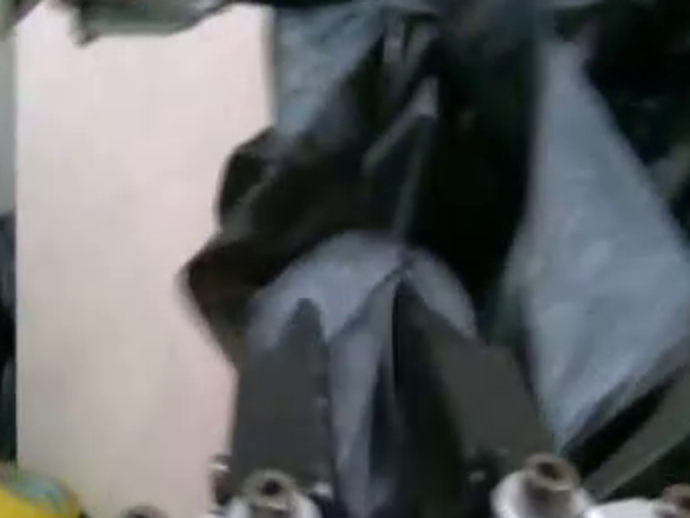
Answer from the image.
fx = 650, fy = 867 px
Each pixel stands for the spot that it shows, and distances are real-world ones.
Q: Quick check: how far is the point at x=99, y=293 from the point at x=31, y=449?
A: roughly 21.8 centimeters
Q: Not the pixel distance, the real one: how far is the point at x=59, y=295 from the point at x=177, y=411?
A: roughly 19.8 centimeters
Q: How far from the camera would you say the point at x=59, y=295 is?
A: roughly 73.4 centimeters
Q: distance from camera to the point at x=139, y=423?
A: roughly 68.7 centimeters
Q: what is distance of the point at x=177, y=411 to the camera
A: roughly 65.6 centimeters
